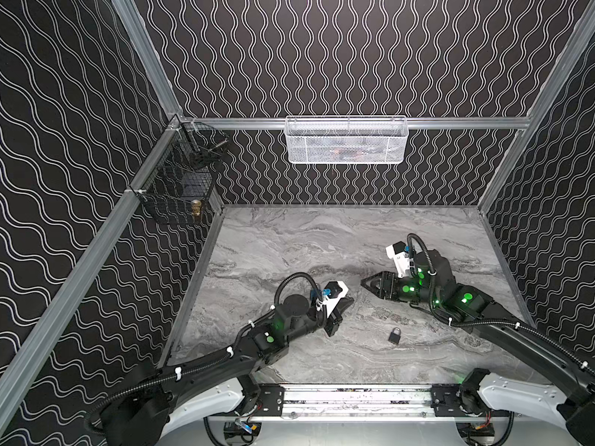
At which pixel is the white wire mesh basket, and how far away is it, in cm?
(315, 138), 102.8 cm
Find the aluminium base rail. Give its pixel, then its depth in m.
(362, 403), 0.769 m
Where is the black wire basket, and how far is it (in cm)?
(186, 165), 101.2 cm
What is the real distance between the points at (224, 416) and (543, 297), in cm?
100.8
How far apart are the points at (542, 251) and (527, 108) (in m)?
0.476
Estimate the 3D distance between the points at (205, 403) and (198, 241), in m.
0.693
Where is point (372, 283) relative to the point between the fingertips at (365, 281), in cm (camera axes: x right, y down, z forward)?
1.9, 0.7, 1.4
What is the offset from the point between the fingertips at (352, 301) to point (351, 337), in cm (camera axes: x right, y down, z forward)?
0.4, 14.0, 11.7
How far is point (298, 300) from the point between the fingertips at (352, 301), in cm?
19.5
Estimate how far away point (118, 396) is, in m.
0.410
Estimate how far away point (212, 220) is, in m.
1.240
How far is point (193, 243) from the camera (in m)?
1.060
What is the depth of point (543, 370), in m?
0.460
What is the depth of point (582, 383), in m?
0.415
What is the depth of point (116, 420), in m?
0.430
